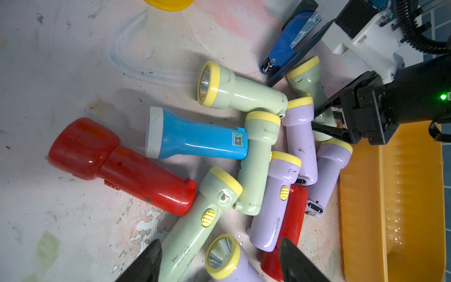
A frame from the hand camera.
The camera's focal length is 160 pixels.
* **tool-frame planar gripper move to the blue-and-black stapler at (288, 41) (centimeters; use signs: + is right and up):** [10, 12]
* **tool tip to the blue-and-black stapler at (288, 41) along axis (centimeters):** 21
